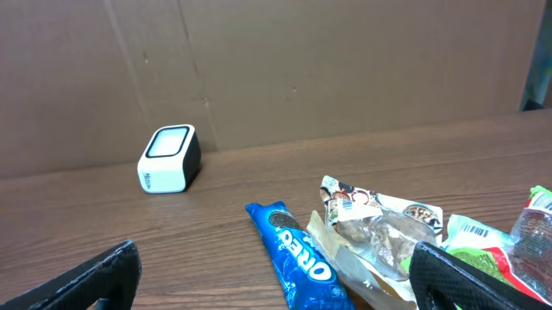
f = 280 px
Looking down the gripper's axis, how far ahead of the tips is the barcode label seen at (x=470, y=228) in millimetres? 154 millimeters
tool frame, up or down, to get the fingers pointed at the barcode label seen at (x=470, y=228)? down
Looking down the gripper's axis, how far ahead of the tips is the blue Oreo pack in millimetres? 125 millimeters
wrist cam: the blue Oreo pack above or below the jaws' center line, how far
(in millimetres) 150 millimeters down
